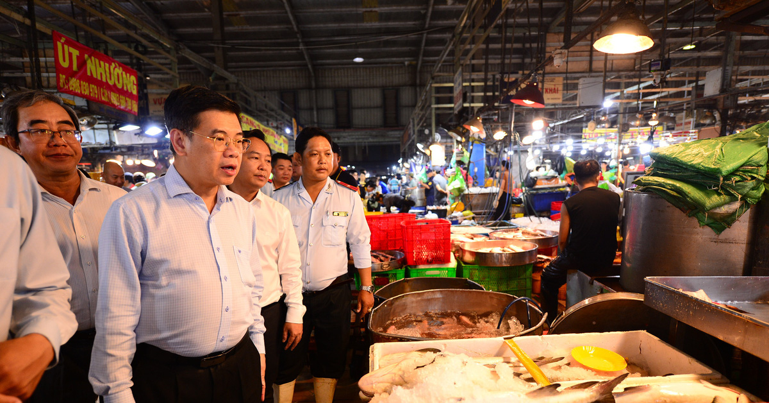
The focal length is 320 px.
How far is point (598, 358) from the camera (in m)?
1.714
